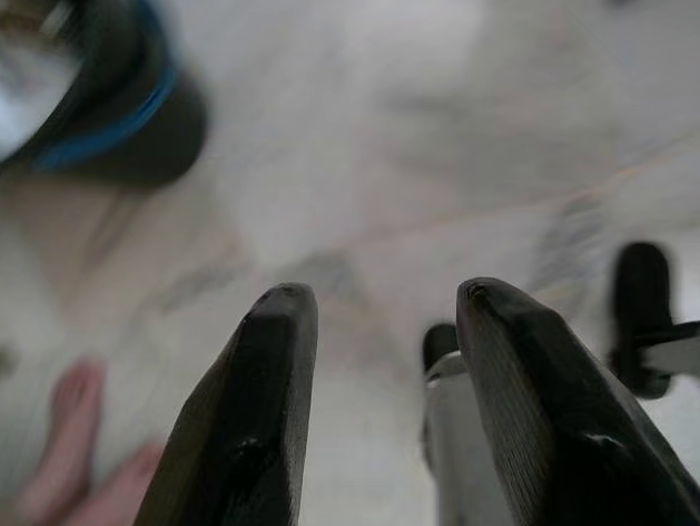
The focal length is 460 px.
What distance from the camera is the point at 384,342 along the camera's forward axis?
2.104ft

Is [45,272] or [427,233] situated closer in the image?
[427,233]

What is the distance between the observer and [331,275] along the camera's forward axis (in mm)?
654

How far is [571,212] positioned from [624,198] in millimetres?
82

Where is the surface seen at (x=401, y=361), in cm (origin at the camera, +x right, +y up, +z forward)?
(7.3, -13.8, 63.8)

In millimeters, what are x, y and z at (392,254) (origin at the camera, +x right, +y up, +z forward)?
(62, 12, 651)

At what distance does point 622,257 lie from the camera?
24.35 inches

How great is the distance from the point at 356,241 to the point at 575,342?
58.6 cm

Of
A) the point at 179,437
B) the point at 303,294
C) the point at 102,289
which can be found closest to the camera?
the point at 179,437

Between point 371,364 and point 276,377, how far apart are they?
59.1 cm

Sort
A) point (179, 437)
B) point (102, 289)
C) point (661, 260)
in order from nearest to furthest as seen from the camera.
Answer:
point (179, 437) < point (661, 260) < point (102, 289)

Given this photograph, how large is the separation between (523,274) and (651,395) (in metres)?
0.21

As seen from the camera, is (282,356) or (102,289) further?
(102,289)

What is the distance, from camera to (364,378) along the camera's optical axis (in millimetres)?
640

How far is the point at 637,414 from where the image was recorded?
62 mm

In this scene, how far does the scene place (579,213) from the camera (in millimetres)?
638

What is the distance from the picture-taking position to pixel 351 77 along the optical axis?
2.284 feet

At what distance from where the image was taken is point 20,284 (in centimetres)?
89.9

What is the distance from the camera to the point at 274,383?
0.07 m

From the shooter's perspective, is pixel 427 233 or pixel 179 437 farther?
pixel 427 233

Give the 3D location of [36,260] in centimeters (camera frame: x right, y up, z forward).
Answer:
(-62.1, 0.6, 90.0)

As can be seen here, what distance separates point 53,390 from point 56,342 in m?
0.09

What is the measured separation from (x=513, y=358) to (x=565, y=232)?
633 millimetres
